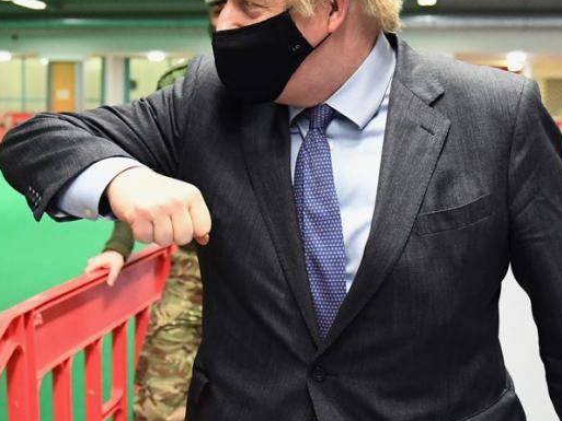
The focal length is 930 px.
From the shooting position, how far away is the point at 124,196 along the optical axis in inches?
49.3

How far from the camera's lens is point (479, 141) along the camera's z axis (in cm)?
147

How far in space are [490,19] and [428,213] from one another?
829 inches

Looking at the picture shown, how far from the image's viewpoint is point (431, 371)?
4.83 feet

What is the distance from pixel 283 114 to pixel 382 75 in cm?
17

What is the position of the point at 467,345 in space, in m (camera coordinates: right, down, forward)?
(0.28, 0.21, 1.51)

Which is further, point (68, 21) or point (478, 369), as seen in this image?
point (68, 21)

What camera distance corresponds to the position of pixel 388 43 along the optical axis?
1.57 metres

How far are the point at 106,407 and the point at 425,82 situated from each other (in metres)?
2.39

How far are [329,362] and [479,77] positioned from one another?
51 centimetres

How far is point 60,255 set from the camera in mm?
9636

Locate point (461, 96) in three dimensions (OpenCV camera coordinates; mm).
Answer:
(276, -178, 1496)

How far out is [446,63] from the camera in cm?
156

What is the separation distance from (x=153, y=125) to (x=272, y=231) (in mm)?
313

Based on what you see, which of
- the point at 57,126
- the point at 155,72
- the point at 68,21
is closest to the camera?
the point at 57,126

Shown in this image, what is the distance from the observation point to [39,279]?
8180 millimetres

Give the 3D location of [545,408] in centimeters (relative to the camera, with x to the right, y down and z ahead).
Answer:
(133, 101, 509)

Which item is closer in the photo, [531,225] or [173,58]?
[531,225]

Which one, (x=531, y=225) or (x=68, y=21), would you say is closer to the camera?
(x=531, y=225)

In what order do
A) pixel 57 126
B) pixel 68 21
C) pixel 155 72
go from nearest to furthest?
pixel 57 126, pixel 68 21, pixel 155 72

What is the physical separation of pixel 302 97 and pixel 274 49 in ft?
0.34

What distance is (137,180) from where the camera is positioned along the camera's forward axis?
1.27 metres

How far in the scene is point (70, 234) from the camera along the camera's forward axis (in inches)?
450
